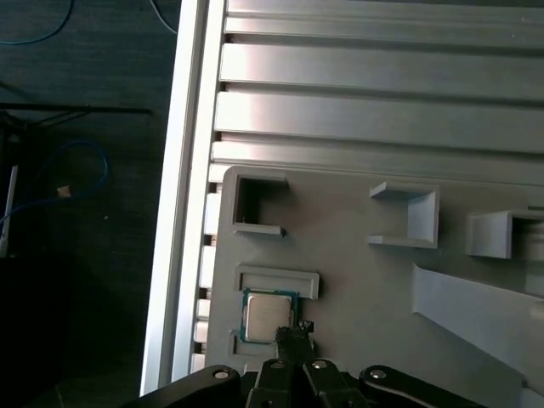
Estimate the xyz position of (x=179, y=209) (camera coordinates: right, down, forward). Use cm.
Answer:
(-6.9, 0.1, 25.7)

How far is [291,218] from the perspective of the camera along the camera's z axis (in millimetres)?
243

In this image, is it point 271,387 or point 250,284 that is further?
point 250,284

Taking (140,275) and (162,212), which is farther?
(140,275)

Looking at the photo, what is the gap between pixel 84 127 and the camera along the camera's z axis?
1.169 meters

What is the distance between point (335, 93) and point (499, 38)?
0.128m

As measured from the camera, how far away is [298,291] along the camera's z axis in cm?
23.0

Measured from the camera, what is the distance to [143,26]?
1.180 m

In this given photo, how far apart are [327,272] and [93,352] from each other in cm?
115.6

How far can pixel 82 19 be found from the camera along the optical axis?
3.944ft

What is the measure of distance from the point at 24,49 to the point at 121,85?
1.343 ft

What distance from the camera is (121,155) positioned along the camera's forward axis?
3.772 feet

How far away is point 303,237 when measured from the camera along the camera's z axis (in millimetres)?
242

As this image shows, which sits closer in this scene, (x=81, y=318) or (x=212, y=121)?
(x=212, y=121)

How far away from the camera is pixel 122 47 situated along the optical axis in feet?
3.876

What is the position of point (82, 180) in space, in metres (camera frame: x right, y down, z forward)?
(-0.648, -0.097, 1.154)

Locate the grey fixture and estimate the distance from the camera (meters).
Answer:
[365, 290], 0.236 meters

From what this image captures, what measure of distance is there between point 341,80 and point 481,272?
0.563ft
